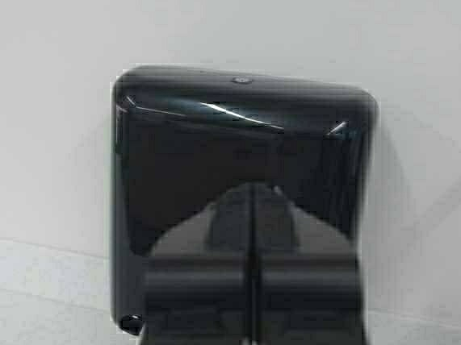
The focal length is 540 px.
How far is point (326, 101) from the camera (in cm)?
59.1
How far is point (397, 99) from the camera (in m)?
0.686
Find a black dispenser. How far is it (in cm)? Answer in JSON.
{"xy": [242, 133], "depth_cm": 58.0}
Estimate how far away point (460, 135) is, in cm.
68.3
